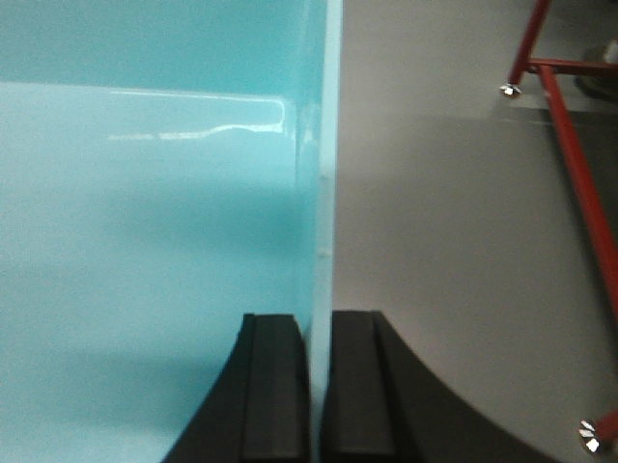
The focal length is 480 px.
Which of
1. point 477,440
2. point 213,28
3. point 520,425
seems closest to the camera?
point 477,440

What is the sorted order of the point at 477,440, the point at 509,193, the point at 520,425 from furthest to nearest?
the point at 509,193 → the point at 520,425 → the point at 477,440

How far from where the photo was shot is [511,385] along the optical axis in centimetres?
122.5

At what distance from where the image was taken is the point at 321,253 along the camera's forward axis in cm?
12.1

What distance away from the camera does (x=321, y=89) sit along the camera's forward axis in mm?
145

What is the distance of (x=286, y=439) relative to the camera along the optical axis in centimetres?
8.2

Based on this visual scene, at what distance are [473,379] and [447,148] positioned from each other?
2.706 ft

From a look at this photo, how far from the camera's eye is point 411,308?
135.2cm

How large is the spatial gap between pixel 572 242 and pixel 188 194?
1.551m

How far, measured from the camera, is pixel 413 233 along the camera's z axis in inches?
58.62

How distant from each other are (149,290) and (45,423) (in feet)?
0.221

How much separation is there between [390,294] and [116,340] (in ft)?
3.992

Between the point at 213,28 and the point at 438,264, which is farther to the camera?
the point at 438,264

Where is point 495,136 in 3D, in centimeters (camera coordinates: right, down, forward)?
(69.4, -29.5, 178.0)

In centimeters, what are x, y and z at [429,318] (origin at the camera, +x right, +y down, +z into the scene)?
(33.5, 28.7, 133.1)

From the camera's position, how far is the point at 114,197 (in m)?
0.212

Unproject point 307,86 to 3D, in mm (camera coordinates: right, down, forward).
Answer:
(0, -49, 182)

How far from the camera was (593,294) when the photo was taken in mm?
1386

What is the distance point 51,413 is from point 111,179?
0.102 meters

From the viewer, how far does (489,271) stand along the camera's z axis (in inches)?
55.89

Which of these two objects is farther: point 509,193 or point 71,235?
point 509,193

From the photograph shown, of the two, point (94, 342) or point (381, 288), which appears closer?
point (94, 342)

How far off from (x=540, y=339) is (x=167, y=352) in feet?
4.317
